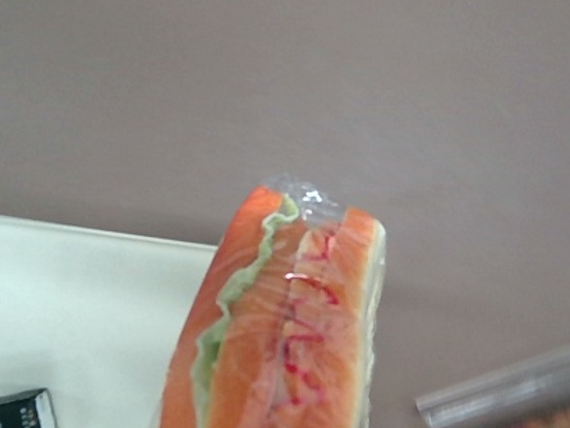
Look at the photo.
[INFO] the spot at pixel (336, 379) or the tray at (14, 308) in front: the spot at pixel (336, 379)
[INFO] range to the sandwich at (279, 347): 117 mm
[INFO] line length the spot at pixel (544, 28) to the spot at pixel (25, 46): 426 mm
[INFO] camera range to the spot at pixel (461, 388): 446 mm
